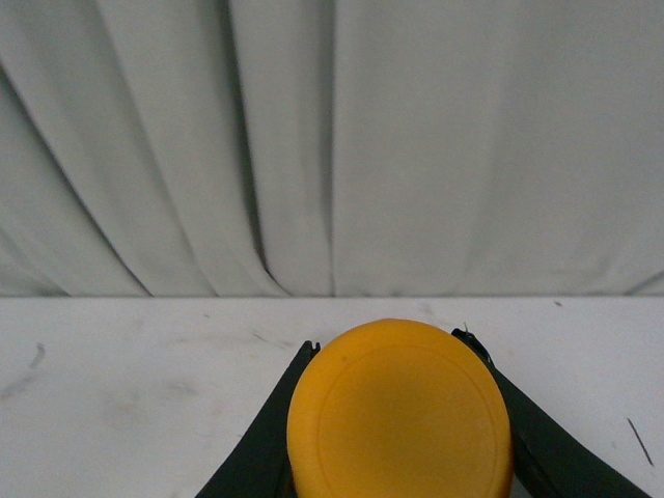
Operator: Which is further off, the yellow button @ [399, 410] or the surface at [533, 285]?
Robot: surface at [533, 285]
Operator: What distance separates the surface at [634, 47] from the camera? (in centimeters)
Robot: 26.6
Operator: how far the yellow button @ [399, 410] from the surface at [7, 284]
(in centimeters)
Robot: 59.4
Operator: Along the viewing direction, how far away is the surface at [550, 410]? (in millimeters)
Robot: 359
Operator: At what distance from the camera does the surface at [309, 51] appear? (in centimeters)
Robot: 27.5
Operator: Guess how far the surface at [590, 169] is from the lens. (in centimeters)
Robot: 32.9
